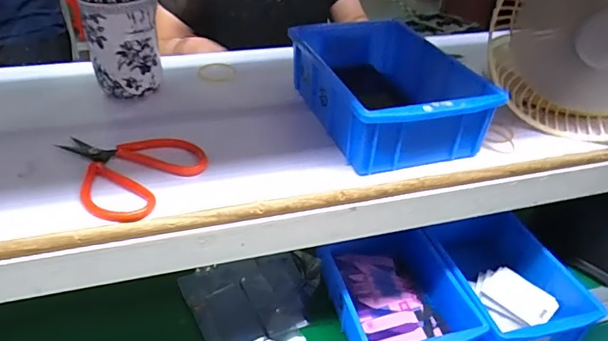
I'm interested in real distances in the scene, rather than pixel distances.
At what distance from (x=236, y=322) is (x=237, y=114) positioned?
0.235 m

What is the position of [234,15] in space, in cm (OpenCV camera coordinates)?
(-14.3, -32.1, 96.6)

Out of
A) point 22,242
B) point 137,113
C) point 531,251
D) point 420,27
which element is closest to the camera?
point 22,242

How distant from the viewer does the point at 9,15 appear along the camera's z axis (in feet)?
4.204

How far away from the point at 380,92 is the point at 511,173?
0.166 metres

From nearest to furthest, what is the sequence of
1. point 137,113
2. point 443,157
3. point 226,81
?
point 443,157, point 137,113, point 226,81

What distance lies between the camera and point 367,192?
0.381 meters

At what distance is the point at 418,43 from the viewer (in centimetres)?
48.5

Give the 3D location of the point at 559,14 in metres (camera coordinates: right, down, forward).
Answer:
(0.234, -0.143, 0.429)

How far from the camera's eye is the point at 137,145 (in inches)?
15.63

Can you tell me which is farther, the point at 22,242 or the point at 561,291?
the point at 561,291

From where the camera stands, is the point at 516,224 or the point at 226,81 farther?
the point at 516,224

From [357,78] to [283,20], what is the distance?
52.7cm

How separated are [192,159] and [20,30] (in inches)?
48.60

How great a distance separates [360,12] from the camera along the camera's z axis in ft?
3.600

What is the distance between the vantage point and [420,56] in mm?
485

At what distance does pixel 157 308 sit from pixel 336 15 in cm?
74.1

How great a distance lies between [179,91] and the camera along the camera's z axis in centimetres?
50.1

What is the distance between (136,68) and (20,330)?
56.3cm

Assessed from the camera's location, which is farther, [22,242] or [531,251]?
[531,251]

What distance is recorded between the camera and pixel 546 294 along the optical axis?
54.9 centimetres

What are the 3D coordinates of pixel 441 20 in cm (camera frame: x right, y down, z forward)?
(43.9, -47.7, 148.9)

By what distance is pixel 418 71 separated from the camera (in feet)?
1.620
